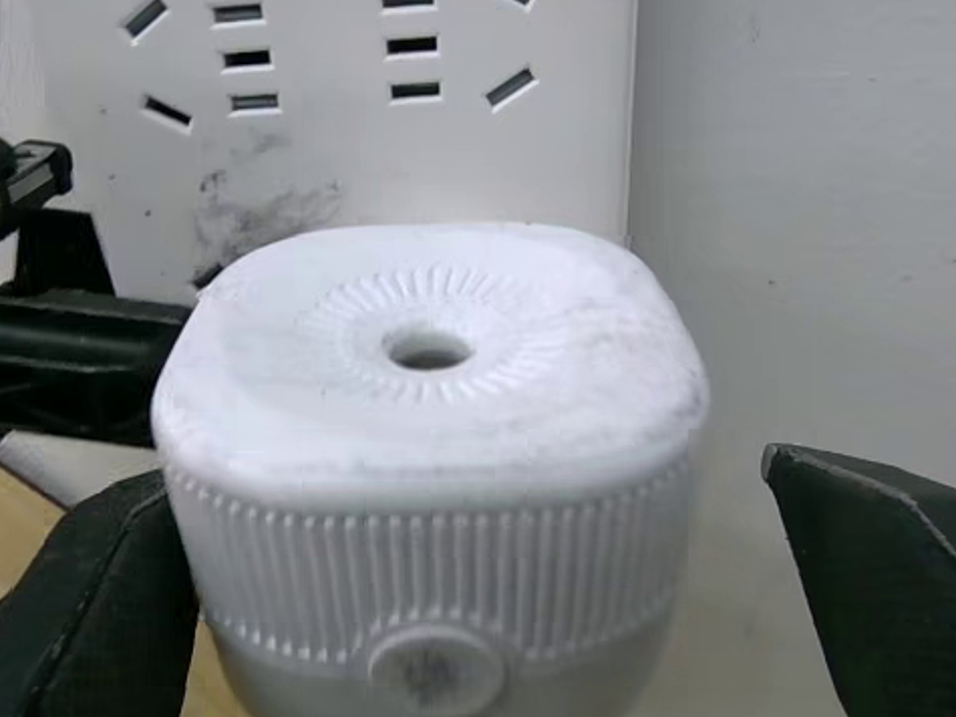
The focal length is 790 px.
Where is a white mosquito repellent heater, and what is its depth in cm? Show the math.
Position in the image: (427, 419)
Opposite edges: (169, 498), (688, 487)
Span in pixels = √((688 − 169)² + (498 − 487)²) = 519 px
True span ≈ 4.9 cm
Depth = focal length × true span / span in pixels = 790 × 4.9 / 519 = 7.5 cm
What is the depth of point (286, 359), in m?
0.081
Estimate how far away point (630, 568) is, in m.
0.072
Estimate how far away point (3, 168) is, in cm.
14.0
